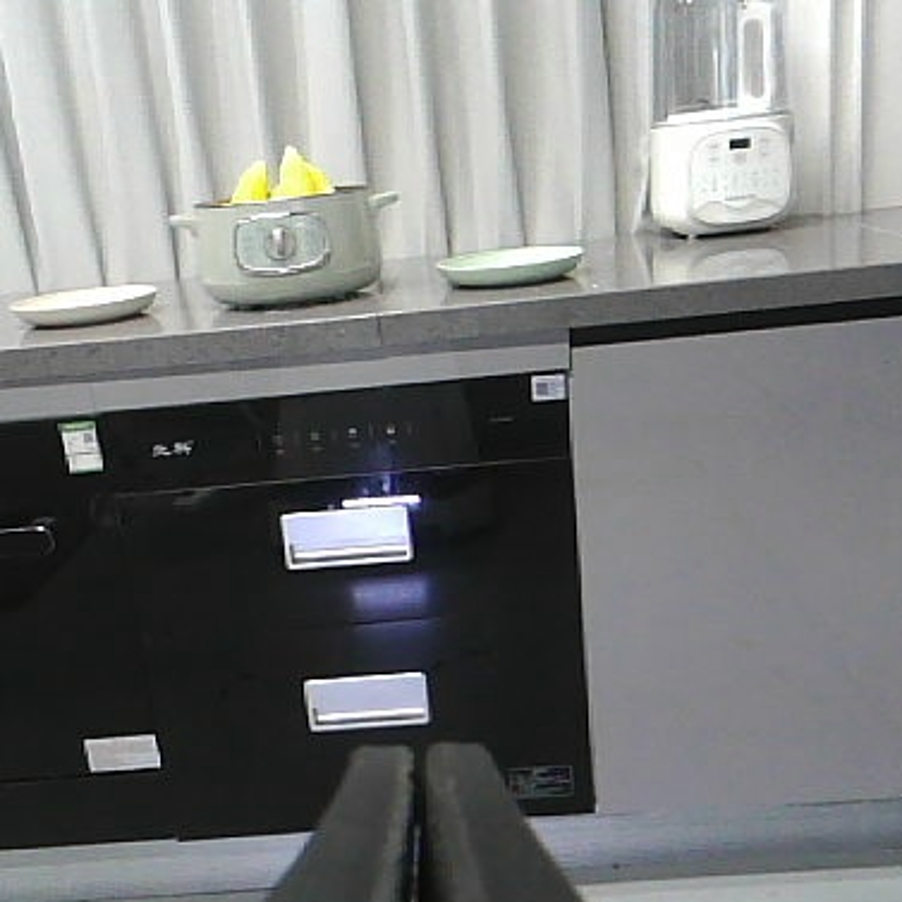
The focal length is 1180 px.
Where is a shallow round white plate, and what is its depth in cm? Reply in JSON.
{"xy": [82, 302], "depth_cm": 161.8}
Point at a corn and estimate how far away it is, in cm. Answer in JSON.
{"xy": [290, 180], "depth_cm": 158.2}
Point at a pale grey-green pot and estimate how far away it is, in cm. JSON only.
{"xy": [283, 247], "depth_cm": 147.6}
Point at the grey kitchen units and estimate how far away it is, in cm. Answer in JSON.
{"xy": [757, 551], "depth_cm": 149.5}
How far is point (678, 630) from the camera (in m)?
1.538
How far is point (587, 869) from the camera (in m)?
1.668
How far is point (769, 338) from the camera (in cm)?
139.9
